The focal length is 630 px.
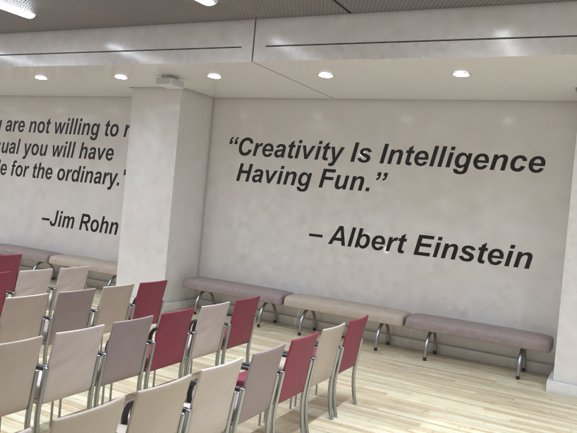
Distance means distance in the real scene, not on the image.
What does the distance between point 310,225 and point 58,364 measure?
18.4ft

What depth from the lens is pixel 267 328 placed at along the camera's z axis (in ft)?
30.6

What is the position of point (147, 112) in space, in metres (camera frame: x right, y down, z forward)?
(-2.26, -1.66, 10.10)

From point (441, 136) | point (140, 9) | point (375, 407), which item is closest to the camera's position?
point (375, 407)

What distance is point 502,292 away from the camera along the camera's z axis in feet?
27.0

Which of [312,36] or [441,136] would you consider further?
[441,136]

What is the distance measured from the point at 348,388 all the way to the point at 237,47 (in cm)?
414

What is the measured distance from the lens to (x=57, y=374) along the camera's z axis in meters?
4.43

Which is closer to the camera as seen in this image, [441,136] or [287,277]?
[441,136]

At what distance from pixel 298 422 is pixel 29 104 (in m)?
9.77

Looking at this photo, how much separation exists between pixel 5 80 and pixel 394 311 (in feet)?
25.0

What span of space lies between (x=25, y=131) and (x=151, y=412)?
10.7m

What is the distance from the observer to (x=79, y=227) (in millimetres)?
11945

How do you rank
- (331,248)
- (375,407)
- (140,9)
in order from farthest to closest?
1. (331,248)
2. (140,9)
3. (375,407)

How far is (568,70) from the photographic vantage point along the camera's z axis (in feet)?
20.6

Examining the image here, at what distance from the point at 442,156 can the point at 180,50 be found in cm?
379

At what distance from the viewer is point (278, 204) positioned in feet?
32.4

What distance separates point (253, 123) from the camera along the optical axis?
1014 cm

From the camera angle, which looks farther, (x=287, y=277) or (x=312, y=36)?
(x=287, y=277)

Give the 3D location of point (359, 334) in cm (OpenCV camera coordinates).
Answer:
(67, 112, 592)

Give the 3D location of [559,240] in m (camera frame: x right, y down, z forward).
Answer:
(3.48, 0.31, 7.90)

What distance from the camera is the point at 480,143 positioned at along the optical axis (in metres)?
8.39

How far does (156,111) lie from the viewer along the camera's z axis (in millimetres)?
10001
